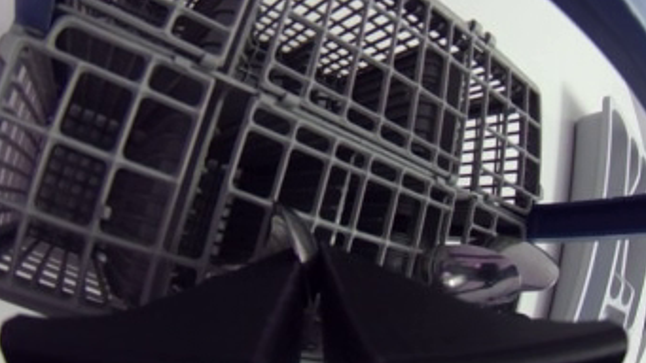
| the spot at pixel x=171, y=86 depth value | 111 mm |
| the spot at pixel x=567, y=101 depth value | 482 mm |
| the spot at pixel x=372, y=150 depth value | 140 mm |
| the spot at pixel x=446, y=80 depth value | 164 mm |
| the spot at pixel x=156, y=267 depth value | 102 mm |
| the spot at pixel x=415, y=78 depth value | 158 mm |
